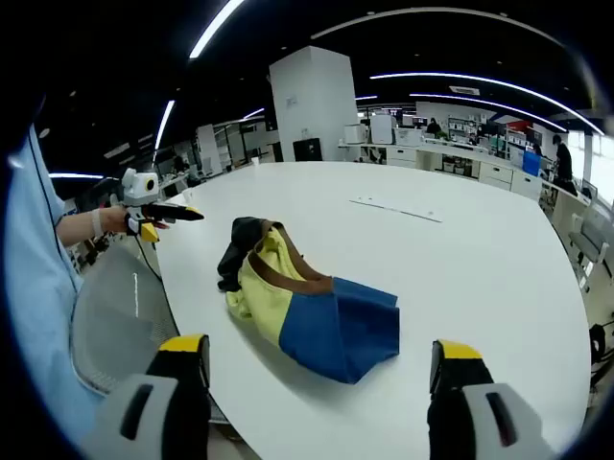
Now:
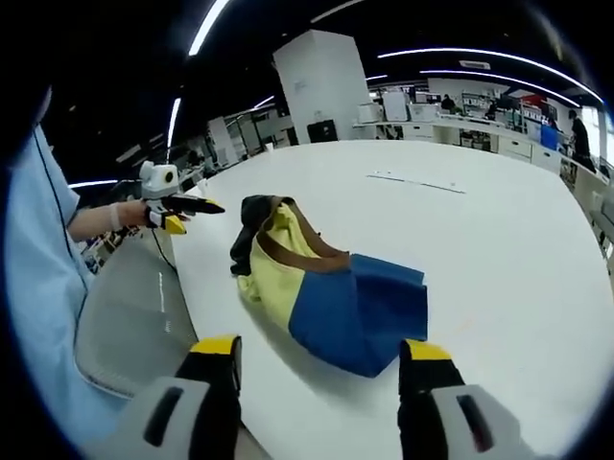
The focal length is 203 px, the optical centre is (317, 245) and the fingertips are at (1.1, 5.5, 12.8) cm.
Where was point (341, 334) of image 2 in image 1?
[325, 350]
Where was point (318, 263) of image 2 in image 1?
[303, 285]
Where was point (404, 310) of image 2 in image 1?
[379, 329]
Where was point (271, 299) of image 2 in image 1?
[261, 316]
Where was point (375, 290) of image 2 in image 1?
[354, 312]
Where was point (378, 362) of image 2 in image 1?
[357, 373]
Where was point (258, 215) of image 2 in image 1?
[250, 237]
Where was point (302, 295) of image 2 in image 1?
[290, 315]
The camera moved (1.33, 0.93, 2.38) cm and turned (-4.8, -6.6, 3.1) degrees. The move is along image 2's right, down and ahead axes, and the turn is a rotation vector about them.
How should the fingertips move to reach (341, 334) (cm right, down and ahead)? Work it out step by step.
Match in image 1: (325, 350)
Lens distortion: small
Without the rotation = (325, 350) rotated by (4.8, 6.6, -3.1) degrees = (353, 329)
Shift in x = 353 - 341 = 12 px
Pixels from centre = 353 - 317 = 36 px
Depth = (focal length * move right - pixels from centre * move ahead) / shift = (203 * 1.33 - 36 * 2.38) / 12 = (269.99 - 85.68) / 12 = 184.31 / 12 = 15.4 cm
Right of the camera: about 2.0 cm
Down from the camera: about 7.3 cm
From the fingertips = (right, down, depth) - fingertips = (2.0, 7.3, 15.4) - (1.1, 5.5, 12.8) = (0.9, 1.8, 2.6) cm
Between the fingers? no
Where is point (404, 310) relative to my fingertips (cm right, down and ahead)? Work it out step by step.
Match in image 1: (379, 329)
Lens distortion: small
Without the rotation = (379, 329) rotated by (4.8, 6.6, -3.1) degrees = (407, 309)
Shift in x = 407 - 404 = 3 px, too small to triangulate
Depth: about 18.2 cm
Right of the camera: about 8.7 cm
Down from the camera: about 6.5 cm
From the fingertips = (right, down, depth) - fingertips = (8.7, 6.5, 18.2) - (1.1, 5.5, 12.8) = (7.6, 1.0, 5.4) cm
Between the fingers? no
